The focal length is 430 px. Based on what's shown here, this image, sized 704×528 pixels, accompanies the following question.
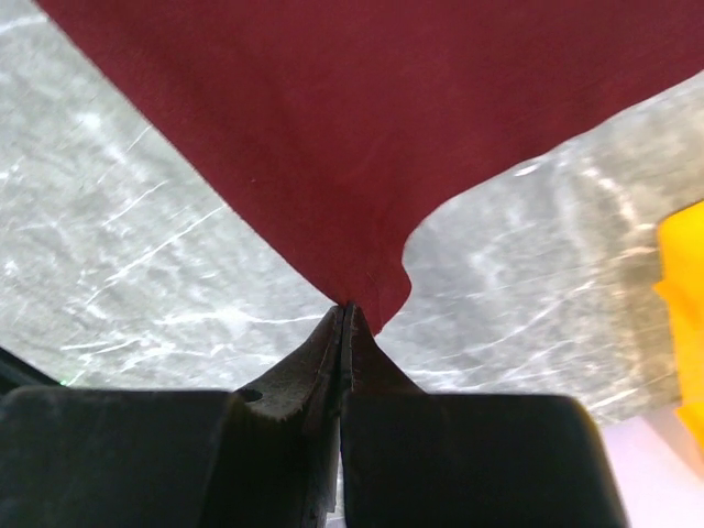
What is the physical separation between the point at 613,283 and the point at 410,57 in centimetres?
17.8

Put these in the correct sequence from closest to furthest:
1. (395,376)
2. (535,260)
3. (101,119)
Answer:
(395,376), (101,119), (535,260)

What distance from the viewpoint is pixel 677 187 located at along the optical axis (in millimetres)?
213

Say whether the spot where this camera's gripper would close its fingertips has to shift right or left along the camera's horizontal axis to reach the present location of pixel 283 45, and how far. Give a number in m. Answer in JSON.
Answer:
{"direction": "left", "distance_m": 0.023}

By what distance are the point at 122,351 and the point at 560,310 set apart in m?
0.25

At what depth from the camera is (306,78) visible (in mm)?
163

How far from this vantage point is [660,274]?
0.814ft

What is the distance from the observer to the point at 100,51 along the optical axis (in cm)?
15.0

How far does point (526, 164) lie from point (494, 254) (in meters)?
0.05

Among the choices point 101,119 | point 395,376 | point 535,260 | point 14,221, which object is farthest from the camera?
point 535,260

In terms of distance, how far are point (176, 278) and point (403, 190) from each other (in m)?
0.12

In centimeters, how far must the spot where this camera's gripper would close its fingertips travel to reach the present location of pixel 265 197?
7.1

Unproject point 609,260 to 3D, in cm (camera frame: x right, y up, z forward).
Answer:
(13.8, 0.1, 23.7)

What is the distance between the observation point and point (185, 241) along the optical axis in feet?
0.66

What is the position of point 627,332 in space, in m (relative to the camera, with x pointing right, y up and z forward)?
(0.173, -0.046, 0.277)

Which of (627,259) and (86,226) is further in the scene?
(627,259)

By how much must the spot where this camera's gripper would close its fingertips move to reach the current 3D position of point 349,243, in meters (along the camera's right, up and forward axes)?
(0.000, 0.027, 0.056)

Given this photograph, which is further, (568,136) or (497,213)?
(497,213)

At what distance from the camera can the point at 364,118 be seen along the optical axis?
0.571ft

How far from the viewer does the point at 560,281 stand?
24.2 centimetres

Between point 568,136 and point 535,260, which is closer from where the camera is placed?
point 568,136

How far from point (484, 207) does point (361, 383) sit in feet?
0.48

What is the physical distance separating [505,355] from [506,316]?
0.04 meters

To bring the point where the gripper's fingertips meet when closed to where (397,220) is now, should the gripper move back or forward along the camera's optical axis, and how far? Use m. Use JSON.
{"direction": "forward", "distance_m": 0.057}

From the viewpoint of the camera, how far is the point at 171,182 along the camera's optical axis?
18.3 cm

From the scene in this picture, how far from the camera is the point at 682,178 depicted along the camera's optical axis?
0.21 m

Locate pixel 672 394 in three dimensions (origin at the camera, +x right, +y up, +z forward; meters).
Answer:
(0.240, -0.102, 0.328)
